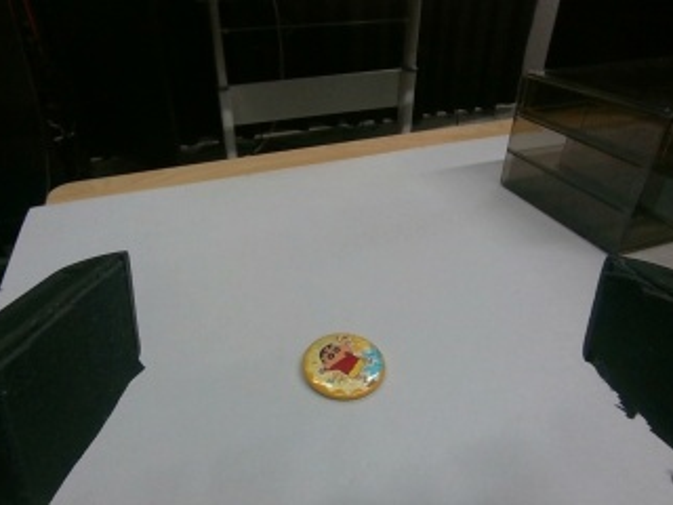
> Is the breadth of the round glittery yellow cartoon badge at (x=343, y=365) smaller than 2 centimetres? (yes/no)
no
> How far does the round glittery yellow cartoon badge at (x=343, y=365) lie from the point of view of this shot (cm)? Spell it out.
twenty-four centimetres
